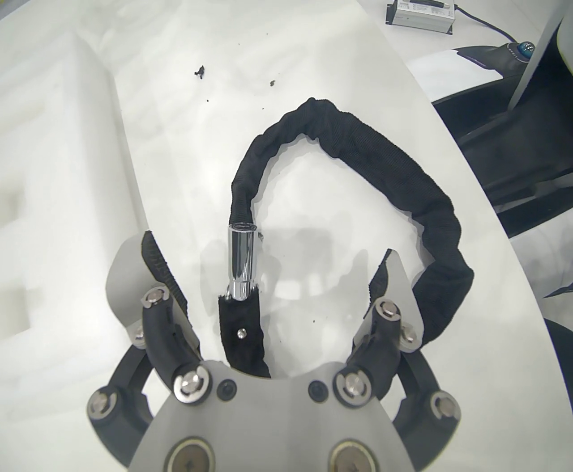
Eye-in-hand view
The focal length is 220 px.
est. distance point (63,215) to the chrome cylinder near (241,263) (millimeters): 144
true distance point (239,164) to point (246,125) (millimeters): 39
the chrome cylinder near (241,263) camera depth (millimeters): 128
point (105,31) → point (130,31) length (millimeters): 39
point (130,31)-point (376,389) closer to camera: point (376,389)
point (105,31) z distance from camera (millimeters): 231
